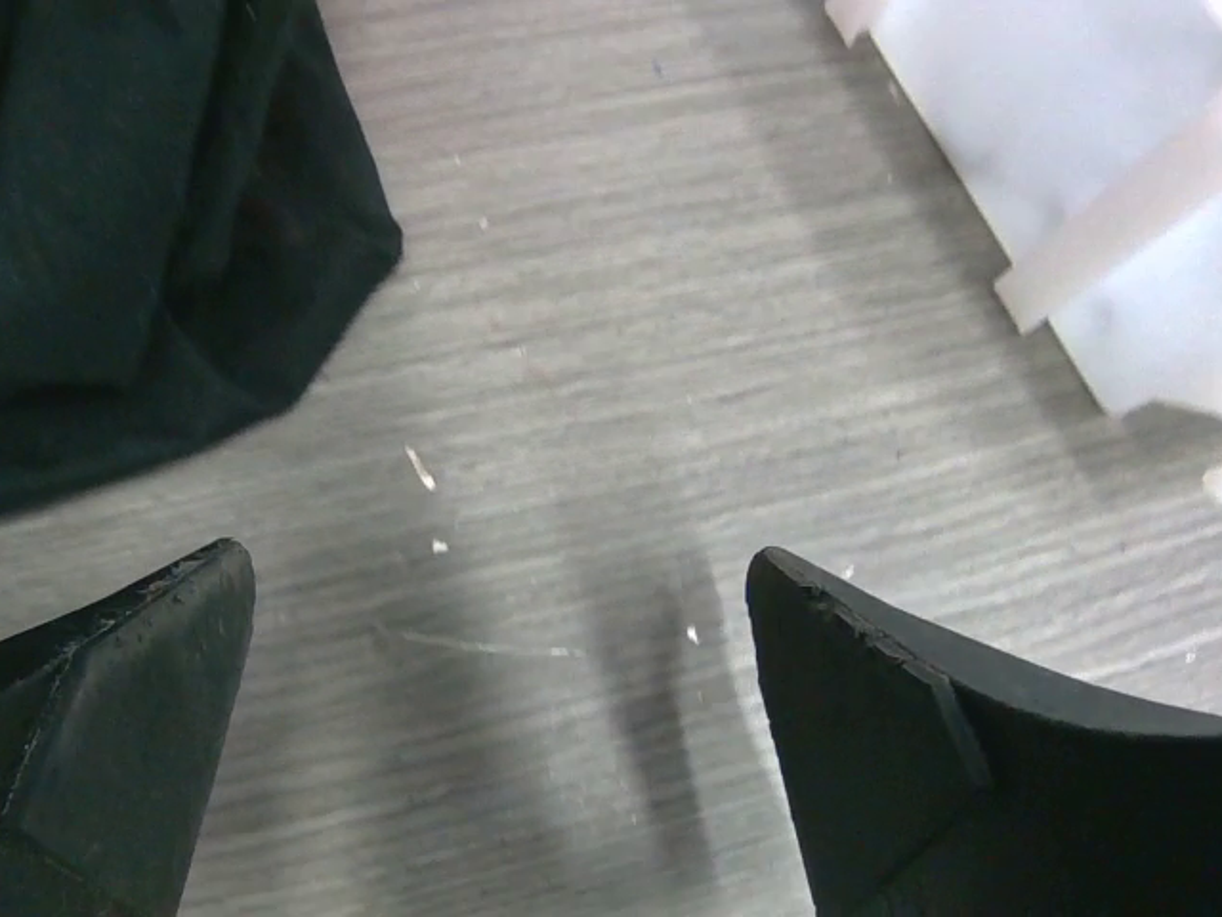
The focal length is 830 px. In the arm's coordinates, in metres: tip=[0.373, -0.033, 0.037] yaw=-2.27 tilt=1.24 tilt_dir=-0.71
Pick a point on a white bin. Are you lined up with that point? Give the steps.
White bin: at (1123, 119)
Going straight down, the gripper lands at: (497, 591)
Gap right in the image: about 0.120 m
Gap up in the image: about 0.084 m
Image right, in the arm's axes = (cos(yaw), sin(yaw)) = (cos(-2.27), sin(-2.27)) = (-0.644, -0.765)
Image up, in the arm's axes = (-sin(yaw), cos(yaw)) = (0.765, -0.644)
Move = gap right * image right + gap up * image up = 0.120 * (-0.644, -0.765) + 0.084 * (0.765, -0.644) = (-0.013, -0.146) m
Target = tip + move = (0.373, -0.033) + (-0.013, -0.146) = (0.360, -0.179) m
Length of the move = sqrt((-0.013)^2 + (-0.146)^2) = 0.147 m
Lined up (within 0.02 m)? 0.147 >= 0.02, so no
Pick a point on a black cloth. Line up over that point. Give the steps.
Black cloth: at (56, 237)
Going straight down, the gripper lands at: (497, 591)
Gap right in the image: about -0.072 m
Gap up in the image: about 0.044 m
Image right, in the arm's axes = (cos(yaw), sin(yaw)) = (cos(-2.27), sin(-2.27)) = (-0.644, -0.765)
Image up, in the arm's axes = (-sin(yaw), cos(yaw)) = (0.765, -0.644)
Move = gap right * image right + gap up * image up = -0.072 * (-0.644, -0.765) + 0.044 * (0.765, -0.644) = (0.080, 0.027) m
Target = tip + move = (0.373, -0.033) + (0.080, 0.027) = (0.453, -0.006) m
Length of the move = sqrt(0.080^2 + 0.027^2) = 0.084 m
Lined up to begin with (within 0.02 m)? 0.084 >= 0.02, so no
